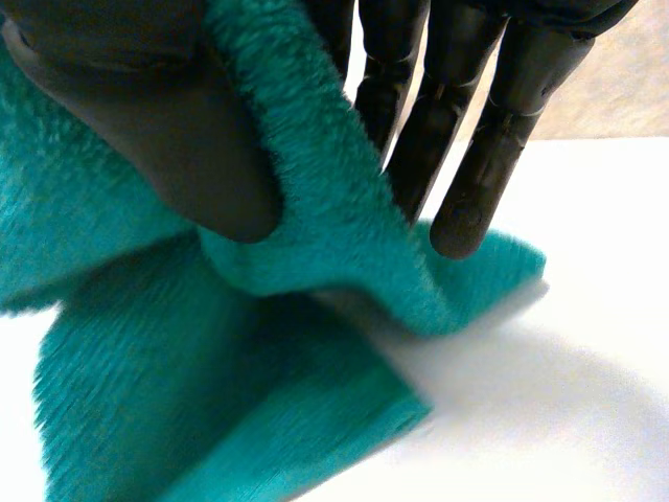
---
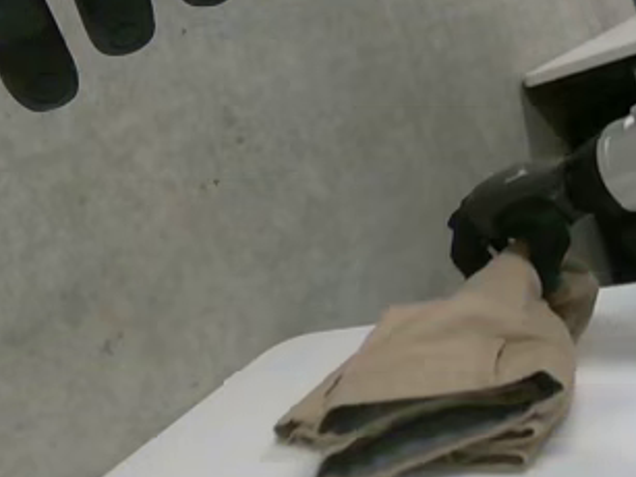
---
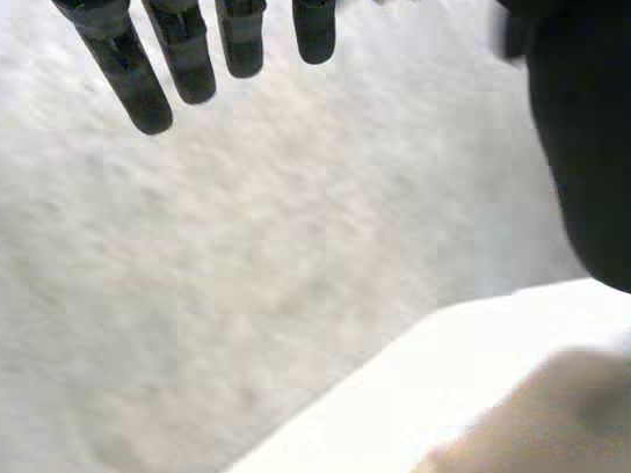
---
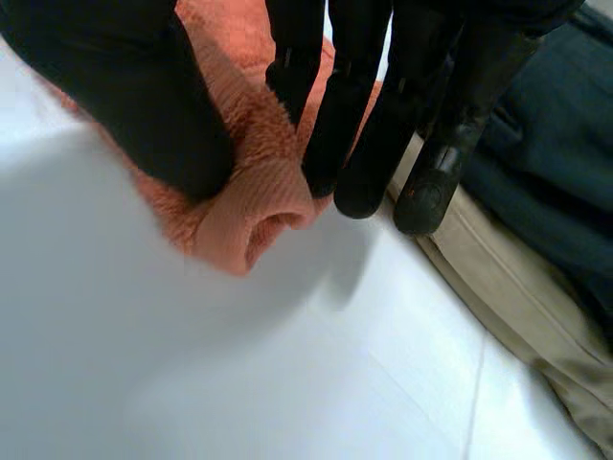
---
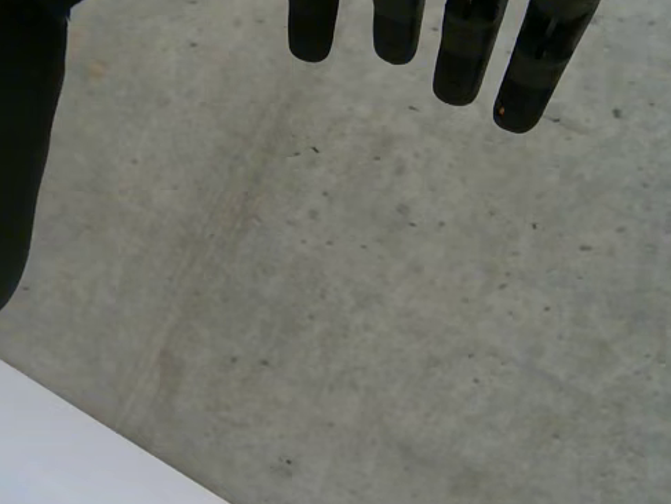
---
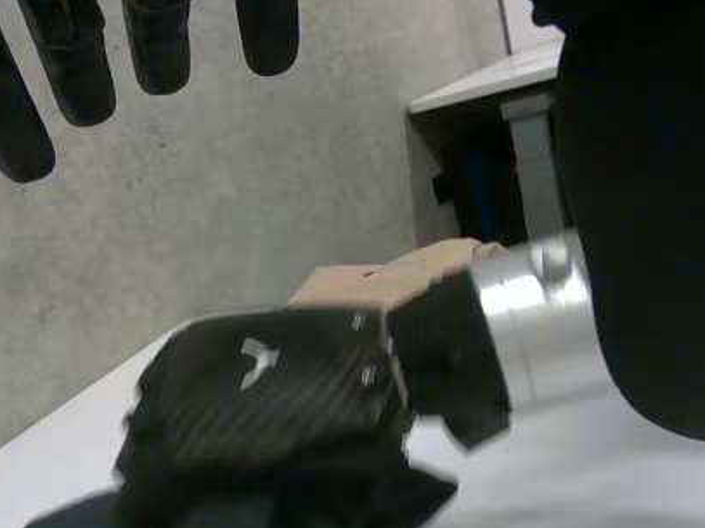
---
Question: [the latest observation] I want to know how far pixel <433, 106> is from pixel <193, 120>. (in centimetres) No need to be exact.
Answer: It's about 83 cm.

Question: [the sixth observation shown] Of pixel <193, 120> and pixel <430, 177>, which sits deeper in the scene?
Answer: The more distant is pixel <430, 177>.

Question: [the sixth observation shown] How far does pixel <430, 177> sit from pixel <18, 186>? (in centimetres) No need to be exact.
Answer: It's about 127 cm.

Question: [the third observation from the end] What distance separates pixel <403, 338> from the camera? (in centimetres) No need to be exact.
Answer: Roughly 16 cm.

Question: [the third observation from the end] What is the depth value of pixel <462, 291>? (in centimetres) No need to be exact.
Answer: Depth: 18 cm.

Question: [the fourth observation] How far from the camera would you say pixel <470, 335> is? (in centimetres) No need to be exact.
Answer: Close to 18 cm.

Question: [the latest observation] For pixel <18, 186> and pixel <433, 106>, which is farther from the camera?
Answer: It would be pixel <433, 106>.

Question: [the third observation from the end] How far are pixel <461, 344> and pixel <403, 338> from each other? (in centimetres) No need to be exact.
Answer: Around 4 cm, point to point.

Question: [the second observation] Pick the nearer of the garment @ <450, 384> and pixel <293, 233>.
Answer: The garment @ <450, 384> is closer.

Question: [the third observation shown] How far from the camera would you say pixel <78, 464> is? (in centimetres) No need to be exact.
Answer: About 54 cm.

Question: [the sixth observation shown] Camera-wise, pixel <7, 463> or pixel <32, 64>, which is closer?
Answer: Pixel <7, 463> is closest.

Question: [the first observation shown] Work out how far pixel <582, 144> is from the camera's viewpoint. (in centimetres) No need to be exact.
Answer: Looks like 54 cm.

